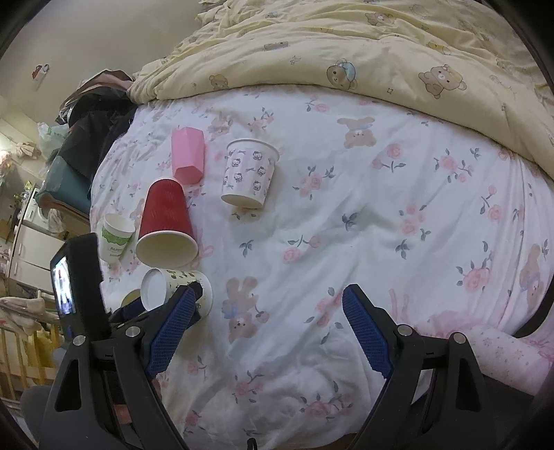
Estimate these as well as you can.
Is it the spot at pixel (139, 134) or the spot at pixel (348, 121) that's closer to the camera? The spot at pixel (348, 121) is closer.
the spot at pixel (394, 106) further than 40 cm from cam No.
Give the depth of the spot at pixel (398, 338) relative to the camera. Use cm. About 6.5 cm.
